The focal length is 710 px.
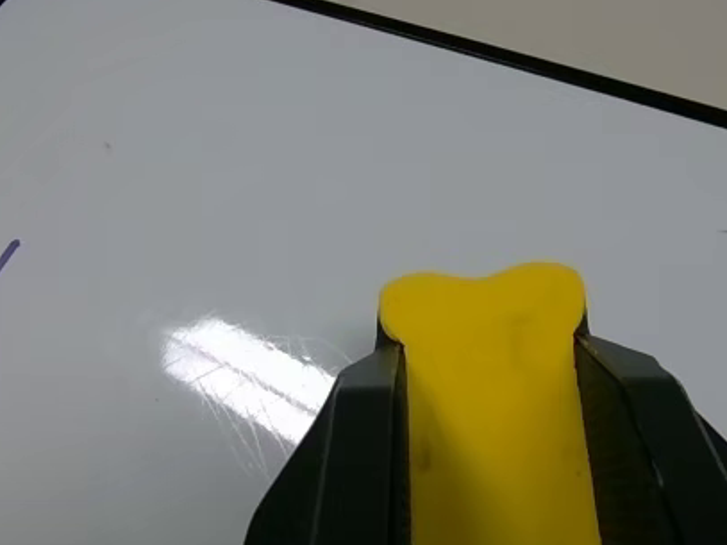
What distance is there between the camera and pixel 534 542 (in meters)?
0.08

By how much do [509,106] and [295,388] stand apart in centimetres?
7.8

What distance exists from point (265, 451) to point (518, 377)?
0.06 meters

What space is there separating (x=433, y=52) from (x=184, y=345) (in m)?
0.09

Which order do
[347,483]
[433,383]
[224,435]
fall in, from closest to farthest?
1. [347,483]
2. [433,383]
3. [224,435]

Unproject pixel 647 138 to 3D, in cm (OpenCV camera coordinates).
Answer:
(6.1, -2.9, 14.6)

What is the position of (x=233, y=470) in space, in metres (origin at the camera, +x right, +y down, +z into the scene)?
(-0.024, 0.037, 0.131)

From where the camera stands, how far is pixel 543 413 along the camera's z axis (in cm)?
9.2

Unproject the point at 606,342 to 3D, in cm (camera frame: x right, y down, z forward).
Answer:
(3.4, 1.0, 9.6)

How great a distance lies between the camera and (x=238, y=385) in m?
0.14

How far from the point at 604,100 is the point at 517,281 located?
70mm

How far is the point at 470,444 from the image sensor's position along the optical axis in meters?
0.09

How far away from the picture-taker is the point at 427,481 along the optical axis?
90mm

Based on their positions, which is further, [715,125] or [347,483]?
[715,125]

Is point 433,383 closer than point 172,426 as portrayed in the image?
Yes

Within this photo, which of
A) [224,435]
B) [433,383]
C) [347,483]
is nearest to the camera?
[347,483]

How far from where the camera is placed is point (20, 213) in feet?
0.57

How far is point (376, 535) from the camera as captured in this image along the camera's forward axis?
2.44 inches

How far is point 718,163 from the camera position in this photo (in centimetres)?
14.0

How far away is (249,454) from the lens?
13.2 centimetres

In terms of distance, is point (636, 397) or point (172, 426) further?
point (172, 426)

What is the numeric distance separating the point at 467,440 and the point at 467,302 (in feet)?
0.07

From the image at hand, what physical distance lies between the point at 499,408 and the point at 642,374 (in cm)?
2.1
